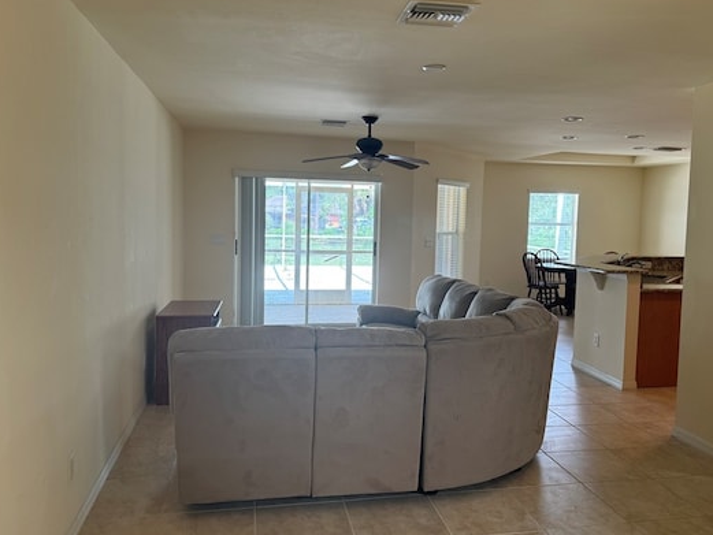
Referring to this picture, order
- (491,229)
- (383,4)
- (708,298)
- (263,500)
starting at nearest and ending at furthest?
(383,4)
(263,500)
(708,298)
(491,229)

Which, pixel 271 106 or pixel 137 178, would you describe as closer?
pixel 137 178

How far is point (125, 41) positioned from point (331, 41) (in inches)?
44.0

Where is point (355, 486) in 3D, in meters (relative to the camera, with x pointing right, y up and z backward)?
(0.00, -1.12, -3.04)

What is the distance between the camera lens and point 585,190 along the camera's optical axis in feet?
31.5

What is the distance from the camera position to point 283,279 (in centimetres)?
729

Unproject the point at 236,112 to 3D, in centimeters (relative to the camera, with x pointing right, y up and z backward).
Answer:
(-111, 143, -542)

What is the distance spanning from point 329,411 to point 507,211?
7.25 m

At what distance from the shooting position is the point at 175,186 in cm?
607

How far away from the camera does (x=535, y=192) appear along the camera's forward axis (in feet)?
31.2

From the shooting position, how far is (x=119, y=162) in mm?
3524

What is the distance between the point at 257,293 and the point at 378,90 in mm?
3680

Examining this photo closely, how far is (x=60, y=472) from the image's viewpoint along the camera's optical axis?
2537 mm

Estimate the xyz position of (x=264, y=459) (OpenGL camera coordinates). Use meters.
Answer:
(-0.45, -0.94, -2.94)

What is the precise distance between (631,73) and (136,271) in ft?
11.3

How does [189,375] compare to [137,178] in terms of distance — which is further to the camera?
[137,178]

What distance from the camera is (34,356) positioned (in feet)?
7.31

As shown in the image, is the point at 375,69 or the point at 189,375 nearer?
the point at 189,375

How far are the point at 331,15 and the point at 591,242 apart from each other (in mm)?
8214

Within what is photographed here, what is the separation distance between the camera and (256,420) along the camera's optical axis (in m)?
2.90

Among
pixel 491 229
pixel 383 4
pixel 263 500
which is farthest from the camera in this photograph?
pixel 491 229

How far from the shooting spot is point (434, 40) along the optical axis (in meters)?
2.94

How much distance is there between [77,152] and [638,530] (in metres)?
3.20
